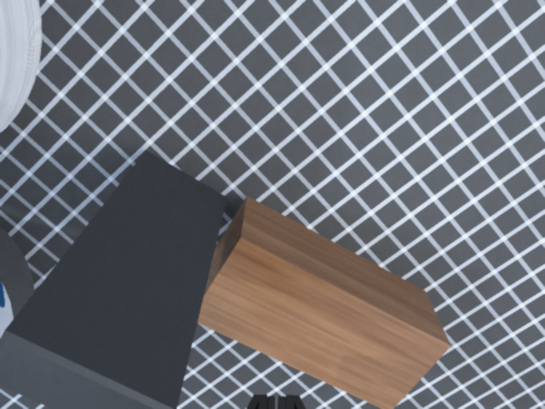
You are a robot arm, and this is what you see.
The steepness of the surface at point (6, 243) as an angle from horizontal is 90 deg.
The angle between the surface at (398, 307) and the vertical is 0 deg.
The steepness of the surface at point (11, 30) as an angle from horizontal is 85 deg.
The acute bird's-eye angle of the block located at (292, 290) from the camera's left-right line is 30 deg.
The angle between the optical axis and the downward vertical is 24 deg.
